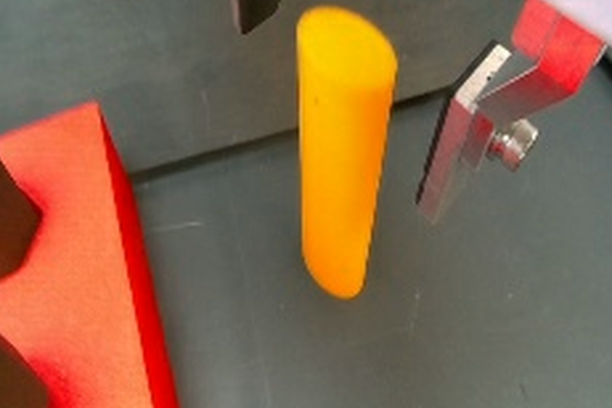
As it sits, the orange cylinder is 3.9 inches tall.
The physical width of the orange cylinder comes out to 1.2 inches.
